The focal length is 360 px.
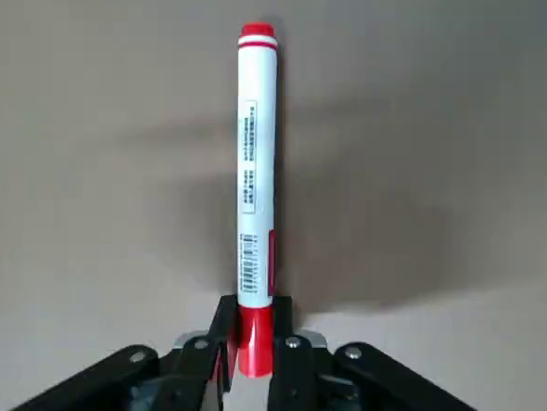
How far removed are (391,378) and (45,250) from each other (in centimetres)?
17.2

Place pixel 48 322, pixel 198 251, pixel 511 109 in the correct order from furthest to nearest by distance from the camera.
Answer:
pixel 48 322
pixel 198 251
pixel 511 109

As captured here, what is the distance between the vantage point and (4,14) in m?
0.178

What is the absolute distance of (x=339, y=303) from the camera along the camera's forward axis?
0.500 feet

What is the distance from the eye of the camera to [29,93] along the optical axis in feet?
0.586

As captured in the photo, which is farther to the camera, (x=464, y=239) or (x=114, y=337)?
(x=114, y=337)

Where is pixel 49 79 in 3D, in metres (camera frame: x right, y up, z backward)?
(-0.110, 0.062, -0.176)

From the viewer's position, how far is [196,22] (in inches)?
6.22

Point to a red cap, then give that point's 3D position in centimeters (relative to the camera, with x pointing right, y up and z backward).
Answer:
[256,341], at (-0.7, -5.4, -14.2)

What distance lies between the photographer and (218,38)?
6.16 inches

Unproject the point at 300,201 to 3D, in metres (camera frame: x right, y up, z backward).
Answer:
(0.012, 0.002, -0.153)

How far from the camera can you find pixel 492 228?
138 mm

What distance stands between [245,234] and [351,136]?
5.9cm

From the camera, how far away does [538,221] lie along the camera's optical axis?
0.134 metres

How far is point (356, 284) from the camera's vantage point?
5.92 inches

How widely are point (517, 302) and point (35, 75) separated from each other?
239 mm

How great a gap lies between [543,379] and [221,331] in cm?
12.5

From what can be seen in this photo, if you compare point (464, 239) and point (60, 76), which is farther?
point (60, 76)
